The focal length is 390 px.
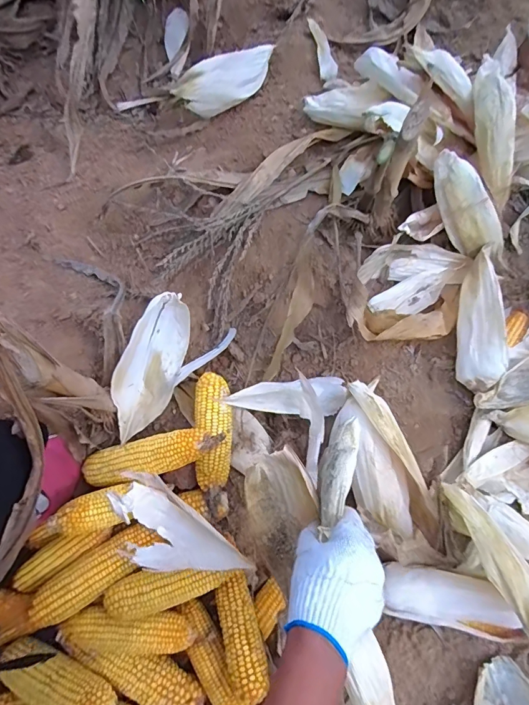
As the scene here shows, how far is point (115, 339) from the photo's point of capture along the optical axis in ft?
1.771

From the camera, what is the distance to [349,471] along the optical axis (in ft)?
1.317

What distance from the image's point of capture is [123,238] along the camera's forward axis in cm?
63.6

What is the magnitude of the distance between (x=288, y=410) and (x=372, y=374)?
0.502 ft

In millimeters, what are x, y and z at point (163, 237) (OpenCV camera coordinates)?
(-161, -183, 623)

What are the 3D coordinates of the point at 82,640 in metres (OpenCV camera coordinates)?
(-0.217, 0.344, 0.468)

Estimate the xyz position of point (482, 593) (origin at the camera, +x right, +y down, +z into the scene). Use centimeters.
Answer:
(25.4, 28.0, 45.6)

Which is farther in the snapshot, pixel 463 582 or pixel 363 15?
pixel 363 15

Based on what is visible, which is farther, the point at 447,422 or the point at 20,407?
the point at 447,422

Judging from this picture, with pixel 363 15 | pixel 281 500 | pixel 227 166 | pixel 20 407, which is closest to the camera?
pixel 20 407

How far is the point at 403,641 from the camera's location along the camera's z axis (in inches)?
19.02

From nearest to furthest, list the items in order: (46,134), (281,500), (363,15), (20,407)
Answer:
(20,407), (281,500), (46,134), (363,15)

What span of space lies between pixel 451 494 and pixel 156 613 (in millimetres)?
392

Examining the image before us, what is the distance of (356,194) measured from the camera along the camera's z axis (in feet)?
2.174

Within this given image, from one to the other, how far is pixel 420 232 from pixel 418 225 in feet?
0.058

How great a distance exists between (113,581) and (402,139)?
26.36 inches

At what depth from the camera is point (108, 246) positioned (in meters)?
0.632

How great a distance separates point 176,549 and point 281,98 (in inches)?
31.30

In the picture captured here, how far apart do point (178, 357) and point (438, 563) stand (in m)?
0.447

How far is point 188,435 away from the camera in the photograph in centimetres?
51.0

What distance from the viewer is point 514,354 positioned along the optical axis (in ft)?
2.039

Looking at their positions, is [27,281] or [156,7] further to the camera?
[156,7]

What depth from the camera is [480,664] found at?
18.69 inches
